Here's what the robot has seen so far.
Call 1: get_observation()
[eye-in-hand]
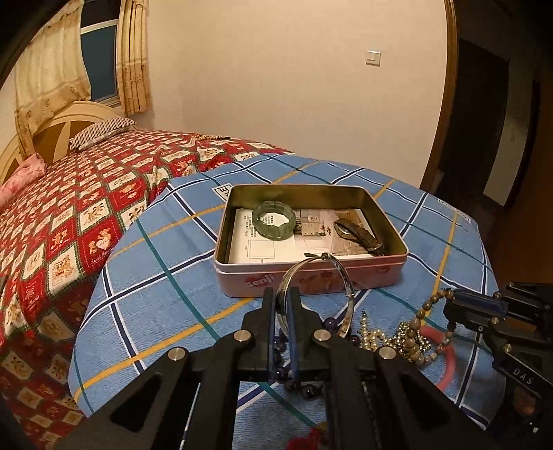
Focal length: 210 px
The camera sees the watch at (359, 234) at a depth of 26.1 centimetres.
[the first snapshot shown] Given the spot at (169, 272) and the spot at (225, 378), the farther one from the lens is the spot at (169, 272).
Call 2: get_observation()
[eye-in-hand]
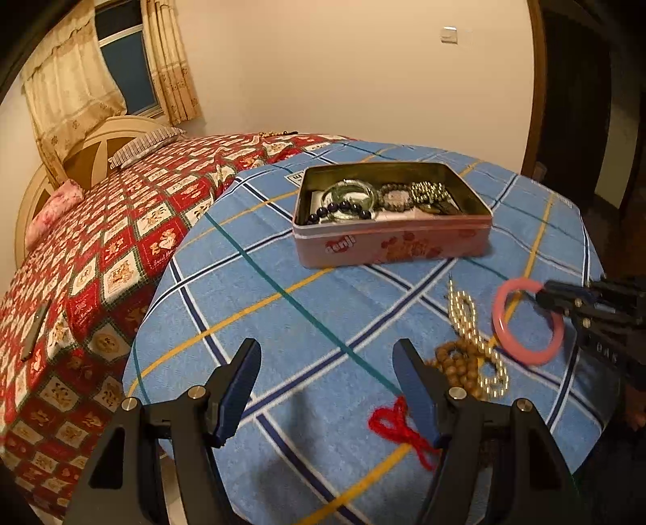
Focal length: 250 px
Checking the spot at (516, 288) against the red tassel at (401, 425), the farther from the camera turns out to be the spot at (516, 288).
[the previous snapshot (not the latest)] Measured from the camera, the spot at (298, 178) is 39.9 centimetres away.
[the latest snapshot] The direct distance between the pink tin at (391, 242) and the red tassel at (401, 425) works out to 15.5 centimetres.
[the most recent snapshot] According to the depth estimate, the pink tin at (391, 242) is 22.1 centimetres from the camera.
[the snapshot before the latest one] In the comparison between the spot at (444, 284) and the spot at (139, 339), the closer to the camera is the spot at (139, 339).
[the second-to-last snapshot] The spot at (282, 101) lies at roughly 131.8 centimetres from the camera.
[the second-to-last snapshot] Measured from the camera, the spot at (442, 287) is 20.9 centimetres away.
